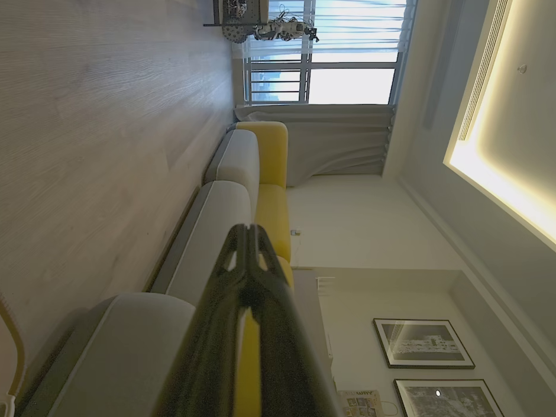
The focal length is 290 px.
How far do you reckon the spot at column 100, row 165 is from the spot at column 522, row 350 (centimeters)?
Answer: Roughly 274.0 centimeters
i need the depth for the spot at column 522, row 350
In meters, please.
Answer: Roughly 2.047 meters
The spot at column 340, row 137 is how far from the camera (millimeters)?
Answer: Roughly 3747 millimeters
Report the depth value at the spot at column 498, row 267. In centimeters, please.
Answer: Roughly 258.9 centimeters
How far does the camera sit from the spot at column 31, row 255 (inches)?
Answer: Roughly 21.7 inches
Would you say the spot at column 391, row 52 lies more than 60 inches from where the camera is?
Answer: Yes
